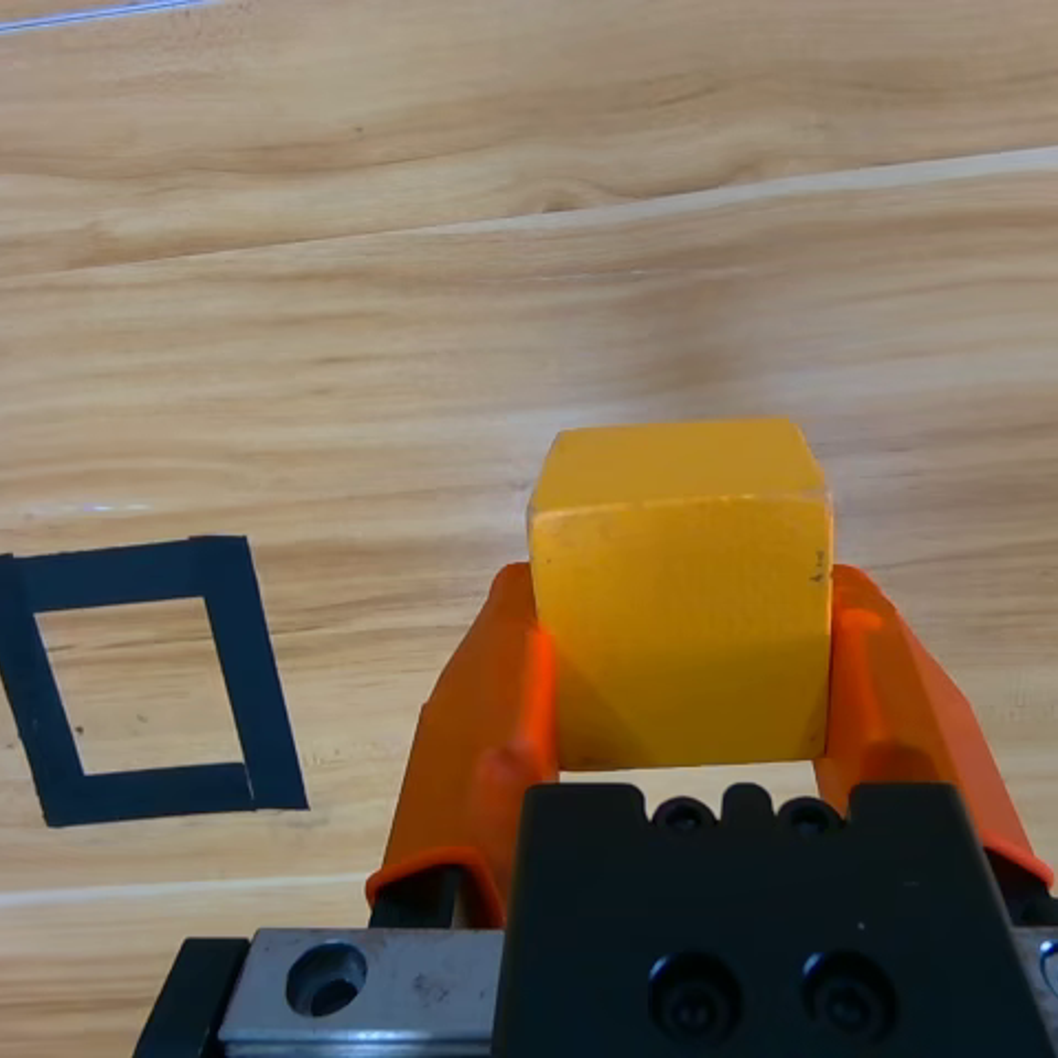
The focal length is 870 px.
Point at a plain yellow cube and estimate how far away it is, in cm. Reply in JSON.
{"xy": [679, 534], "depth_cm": 11.6}
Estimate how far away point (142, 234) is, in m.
0.26
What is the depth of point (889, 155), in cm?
24.0
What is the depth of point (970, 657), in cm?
28.0
